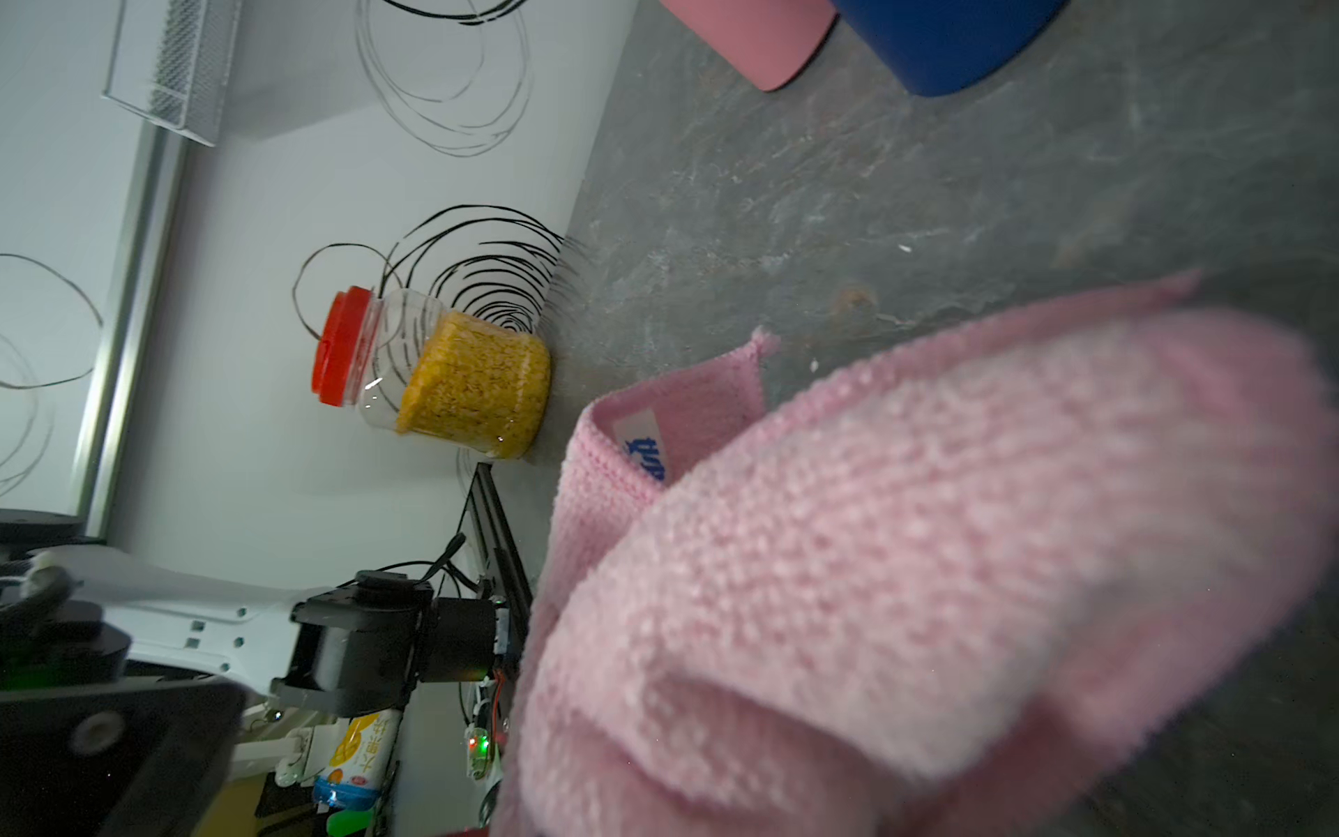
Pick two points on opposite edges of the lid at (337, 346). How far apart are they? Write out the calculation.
Physical size ≈ 10.3 cm
Endpoints: (322, 402), (354, 286)
Size in pixels = √((354 − 322)² + (402 − 286)²) = 120 px
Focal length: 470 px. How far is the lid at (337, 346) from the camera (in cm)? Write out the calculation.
Distance = focal length × physical size / size in pixels = 470 × 10.3 / 120 = 40.3 cm
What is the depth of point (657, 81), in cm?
44.3
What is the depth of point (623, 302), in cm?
39.0
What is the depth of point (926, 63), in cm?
16.5
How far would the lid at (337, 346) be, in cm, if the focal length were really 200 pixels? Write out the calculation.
Distance = focal length × physical size / size in pixels = 200 × 10.3 / 120 = 17.2 cm
